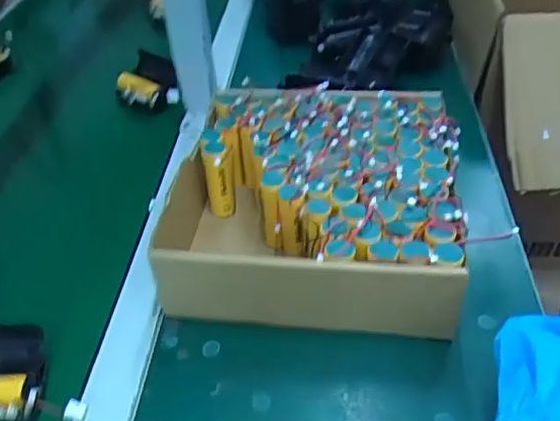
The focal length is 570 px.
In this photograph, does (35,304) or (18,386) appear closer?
(18,386)

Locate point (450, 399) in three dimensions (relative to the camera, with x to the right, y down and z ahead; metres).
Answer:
(0.118, 0.130, 0.393)

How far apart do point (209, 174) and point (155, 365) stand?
181mm

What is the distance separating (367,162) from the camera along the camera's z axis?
1.558 ft

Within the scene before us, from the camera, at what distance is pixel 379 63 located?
71.0 centimetres

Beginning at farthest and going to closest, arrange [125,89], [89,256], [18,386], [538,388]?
[89,256]
[125,89]
[18,386]
[538,388]

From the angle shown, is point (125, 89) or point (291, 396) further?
point (125, 89)

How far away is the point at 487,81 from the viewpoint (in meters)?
0.660

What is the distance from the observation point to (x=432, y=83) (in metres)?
0.735

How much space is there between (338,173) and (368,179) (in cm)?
2.5

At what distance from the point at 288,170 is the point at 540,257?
0.541m

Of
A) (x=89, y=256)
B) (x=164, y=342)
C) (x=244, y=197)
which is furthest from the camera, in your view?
(x=89, y=256)

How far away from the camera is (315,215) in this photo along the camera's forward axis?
43.9cm

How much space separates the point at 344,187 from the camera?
449 millimetres

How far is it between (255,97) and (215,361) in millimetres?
269

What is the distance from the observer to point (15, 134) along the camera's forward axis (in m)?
1.268

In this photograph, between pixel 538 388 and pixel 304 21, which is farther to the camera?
pixel 304 21

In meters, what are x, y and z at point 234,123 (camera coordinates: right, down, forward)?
(-0.043, -0.081, 0.534)

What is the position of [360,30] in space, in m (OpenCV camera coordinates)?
(0.104, -0.233, 0.745)

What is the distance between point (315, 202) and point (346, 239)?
4.8 cm

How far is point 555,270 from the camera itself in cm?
85.5

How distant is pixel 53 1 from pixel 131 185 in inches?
22.35

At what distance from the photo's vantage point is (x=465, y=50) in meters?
0.721
